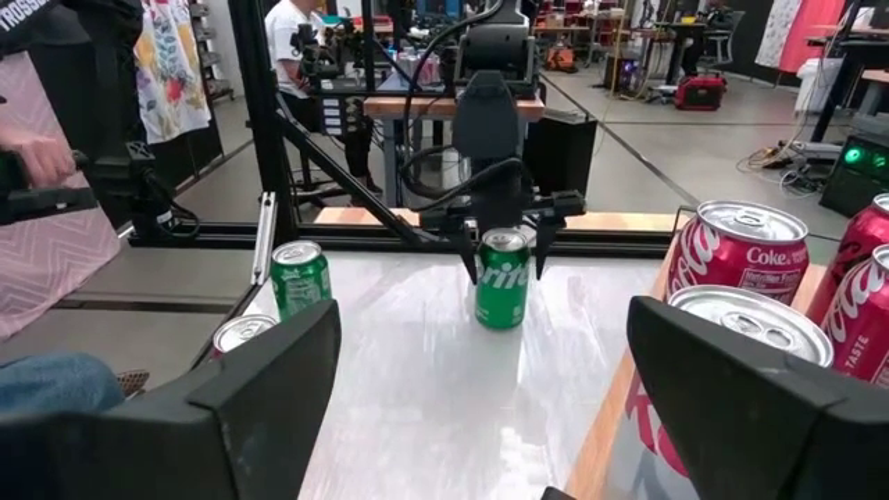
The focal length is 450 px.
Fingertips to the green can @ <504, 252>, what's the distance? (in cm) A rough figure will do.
About 43cm straight-line.
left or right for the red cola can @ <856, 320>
Right, judging by the image.
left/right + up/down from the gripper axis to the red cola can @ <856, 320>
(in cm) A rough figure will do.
It's 19cm right and 5cm down in the gripper's frame.
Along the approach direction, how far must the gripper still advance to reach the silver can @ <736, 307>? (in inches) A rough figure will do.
3in ahead.
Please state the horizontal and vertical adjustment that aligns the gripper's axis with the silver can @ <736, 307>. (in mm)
The sideways and vertical offset from the gripper's axis to the silver can @ <736, 307> is 108mm right and 29mm down.
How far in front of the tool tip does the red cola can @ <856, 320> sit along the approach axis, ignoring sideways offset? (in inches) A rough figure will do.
Estimated 4in.
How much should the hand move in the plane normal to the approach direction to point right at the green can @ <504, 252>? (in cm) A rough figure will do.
The alignment correction needed for the green can @ <504, 252> in the gripper's own frame is 6cm right and 13cm down.
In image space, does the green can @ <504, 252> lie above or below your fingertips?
The green can @ <504, 252> appears above the fingertips in the photo.
